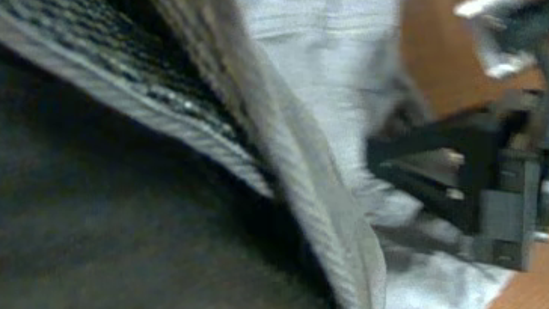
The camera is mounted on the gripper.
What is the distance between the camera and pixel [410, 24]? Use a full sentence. Pixel [410, 24] is at a depth of 13.4 inches.
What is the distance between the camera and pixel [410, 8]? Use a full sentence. Pixel [410, 8] is at a depth of 13.5 inches.
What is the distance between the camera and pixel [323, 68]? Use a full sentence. Pixel [323, 68] is at a depth of 11.4 inches.
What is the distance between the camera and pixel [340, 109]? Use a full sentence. Pixel [340, 109] is at a depth of 11.6 inches.
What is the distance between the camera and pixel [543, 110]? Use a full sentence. Pixel [543, 110] is at a depth of 8.9 inches.
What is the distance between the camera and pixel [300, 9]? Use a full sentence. Pixel [300, 9] is at a depth of 11.0 inches.
